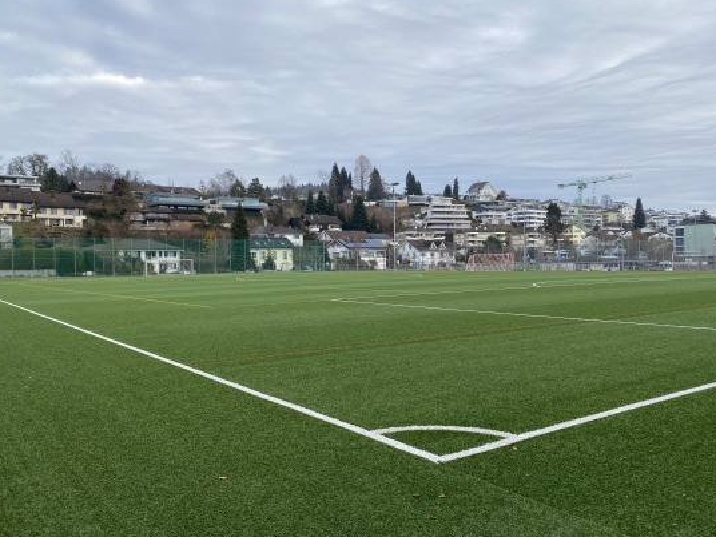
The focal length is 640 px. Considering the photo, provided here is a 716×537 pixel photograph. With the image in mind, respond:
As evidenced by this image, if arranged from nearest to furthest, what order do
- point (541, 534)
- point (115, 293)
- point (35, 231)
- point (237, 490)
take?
point (541, 534) < point (237, 490) < point (115, 293) < point (35, 231)

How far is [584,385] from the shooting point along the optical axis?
728cm

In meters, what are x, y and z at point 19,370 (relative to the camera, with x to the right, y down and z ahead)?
(-4.56, 1.38, 8.59)

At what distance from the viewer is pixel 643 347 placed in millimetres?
10053

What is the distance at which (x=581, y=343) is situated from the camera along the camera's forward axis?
34.4ft

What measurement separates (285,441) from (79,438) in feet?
5.70

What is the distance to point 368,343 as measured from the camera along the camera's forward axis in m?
10.8

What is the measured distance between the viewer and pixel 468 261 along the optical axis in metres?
78.2

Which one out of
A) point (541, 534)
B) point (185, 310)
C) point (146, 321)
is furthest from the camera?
point (185, 310)

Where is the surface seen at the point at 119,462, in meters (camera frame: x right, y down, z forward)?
(-1.75, 1.43, 4.71)

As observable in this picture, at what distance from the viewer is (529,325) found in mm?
13198

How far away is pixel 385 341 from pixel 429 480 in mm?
6768

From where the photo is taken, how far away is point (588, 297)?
21.4 meters

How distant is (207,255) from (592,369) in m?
56.0

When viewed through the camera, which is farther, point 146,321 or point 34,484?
point 146,321

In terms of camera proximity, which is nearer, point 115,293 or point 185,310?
point 185,310

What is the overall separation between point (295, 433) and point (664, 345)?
7284mm

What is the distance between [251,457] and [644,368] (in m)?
5.72

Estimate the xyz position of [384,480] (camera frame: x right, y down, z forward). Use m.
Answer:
(0.17, 1.41, 4.31)

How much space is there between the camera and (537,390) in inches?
275

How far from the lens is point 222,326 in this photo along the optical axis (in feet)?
45.2

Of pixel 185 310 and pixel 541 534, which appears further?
pixel 185 310

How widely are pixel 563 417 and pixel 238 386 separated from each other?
11.7 feet
